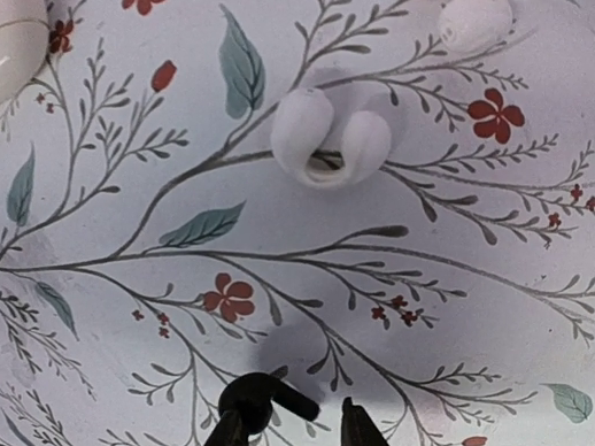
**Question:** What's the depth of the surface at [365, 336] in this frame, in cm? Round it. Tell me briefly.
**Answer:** 10cm, roughly.

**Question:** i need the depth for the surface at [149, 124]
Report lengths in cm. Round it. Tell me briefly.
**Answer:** Roughly 10cm.

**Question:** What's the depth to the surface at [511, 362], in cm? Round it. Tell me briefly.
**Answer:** Roughly 10cm.

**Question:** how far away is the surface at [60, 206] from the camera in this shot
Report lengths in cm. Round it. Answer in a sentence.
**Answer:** That's 12cm.

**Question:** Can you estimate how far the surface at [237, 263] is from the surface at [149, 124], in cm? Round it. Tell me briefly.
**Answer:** About 5cm.

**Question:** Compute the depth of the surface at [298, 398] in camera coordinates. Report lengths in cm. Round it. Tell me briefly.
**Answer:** Around 11cm.

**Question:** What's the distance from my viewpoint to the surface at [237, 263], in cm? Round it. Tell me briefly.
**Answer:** Close to 11cm.

